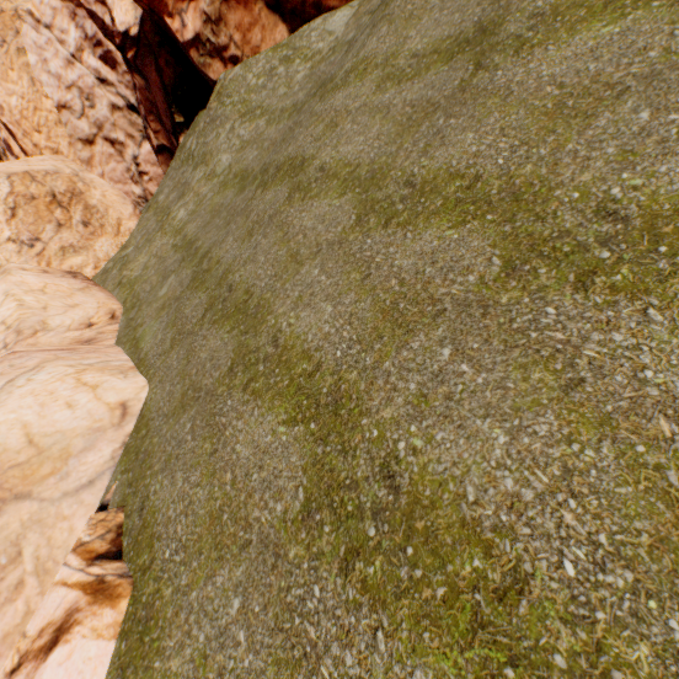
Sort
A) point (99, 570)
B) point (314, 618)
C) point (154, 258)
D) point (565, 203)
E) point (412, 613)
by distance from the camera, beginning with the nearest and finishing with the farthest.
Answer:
1. point (412, 613)
2. point (314, 618)
3. point (565, 203)
4. point (99, 570)
5. point (154, 258)

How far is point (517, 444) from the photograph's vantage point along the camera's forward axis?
2910 mm

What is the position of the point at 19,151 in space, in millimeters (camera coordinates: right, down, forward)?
(-42807, -25007, 53753)

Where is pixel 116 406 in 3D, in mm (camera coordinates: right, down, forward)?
(-4755, 1443, 8436)

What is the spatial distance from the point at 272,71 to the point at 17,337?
50.5ft

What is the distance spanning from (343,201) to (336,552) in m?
5.64

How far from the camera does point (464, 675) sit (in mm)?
2342

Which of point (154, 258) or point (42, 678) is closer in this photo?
point (42, 678)

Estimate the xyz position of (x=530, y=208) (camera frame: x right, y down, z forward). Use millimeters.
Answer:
(2047, -1393, 4205)

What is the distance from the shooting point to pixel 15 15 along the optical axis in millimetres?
47993

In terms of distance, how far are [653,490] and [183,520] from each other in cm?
471

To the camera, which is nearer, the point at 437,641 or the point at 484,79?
the point at 437,641

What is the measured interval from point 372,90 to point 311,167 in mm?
2274

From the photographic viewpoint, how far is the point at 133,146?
160 feet

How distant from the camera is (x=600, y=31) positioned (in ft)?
16.1

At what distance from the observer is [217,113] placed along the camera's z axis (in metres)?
20.4

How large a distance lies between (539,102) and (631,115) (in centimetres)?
125

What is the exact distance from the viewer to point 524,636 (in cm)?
230

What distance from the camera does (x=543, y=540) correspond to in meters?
2.51

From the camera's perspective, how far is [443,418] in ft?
11.2

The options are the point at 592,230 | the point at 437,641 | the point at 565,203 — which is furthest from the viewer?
the point at 565,203

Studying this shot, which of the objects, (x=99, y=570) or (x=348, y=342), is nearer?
(x=348, y=342)

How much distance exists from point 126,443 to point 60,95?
6014cm
